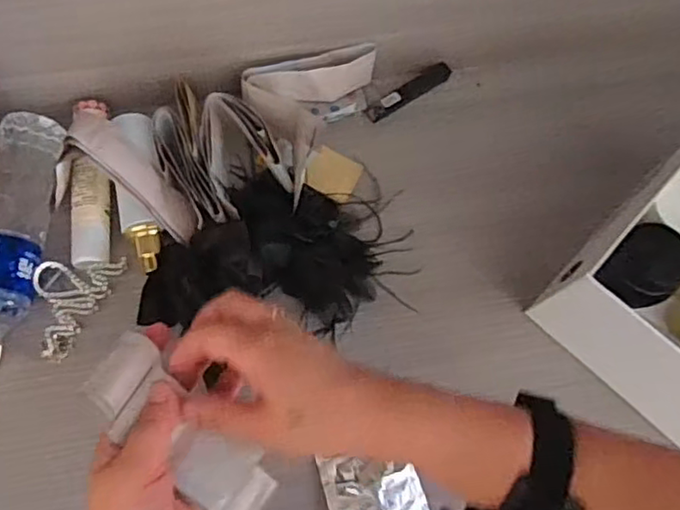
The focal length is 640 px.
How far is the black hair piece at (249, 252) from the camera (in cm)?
57.0
